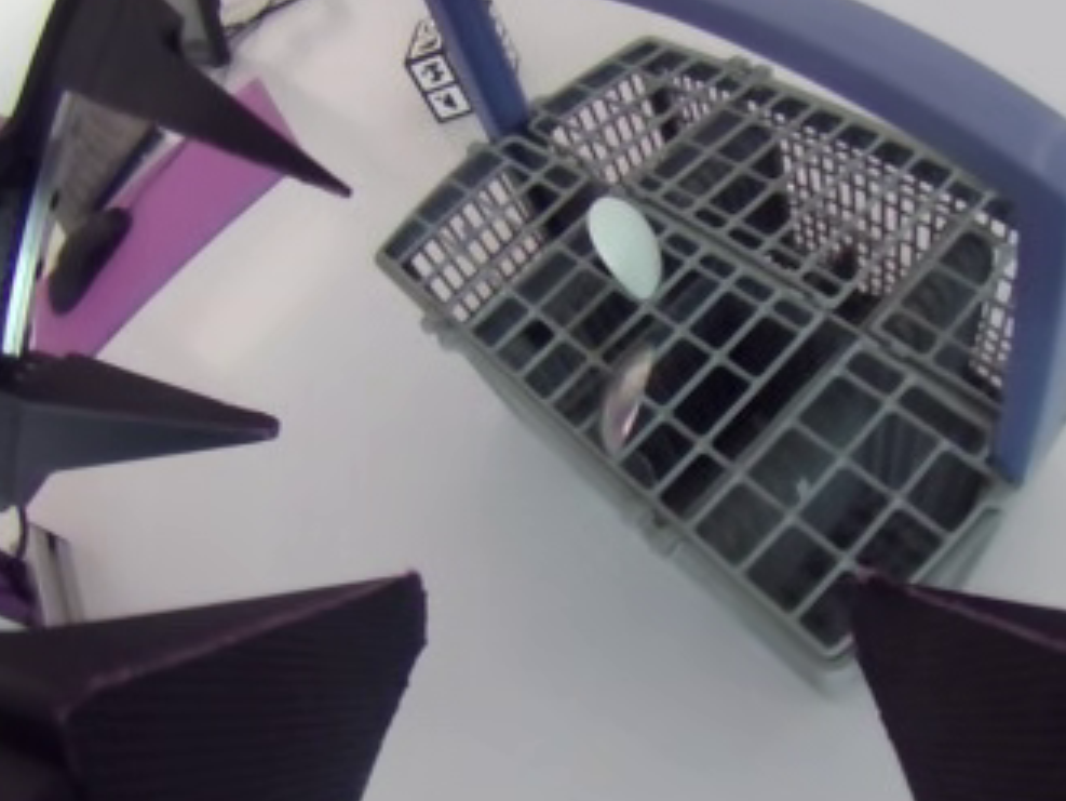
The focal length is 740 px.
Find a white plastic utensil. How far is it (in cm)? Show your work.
Pixel: (623, 235)
Edges: (597, 199), (656, 288)
Span in the image = √((656 − 597)² + (288 − 199)²) = 107 px
Actual span ≈ 3.1 cm
Distance from the camera = focal length × actual span / span in the image = 740 × 3.1 / 107 = 21.4 cm
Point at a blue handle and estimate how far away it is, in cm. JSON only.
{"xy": [801, 24], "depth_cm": 11.2}
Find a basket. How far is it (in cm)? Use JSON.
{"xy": [801, 471], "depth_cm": 17.8}
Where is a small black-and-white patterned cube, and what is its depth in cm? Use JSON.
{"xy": [429, 66], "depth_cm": 45.8}
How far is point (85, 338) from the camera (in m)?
0.521
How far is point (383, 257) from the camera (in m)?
0.255
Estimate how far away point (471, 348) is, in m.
0.225
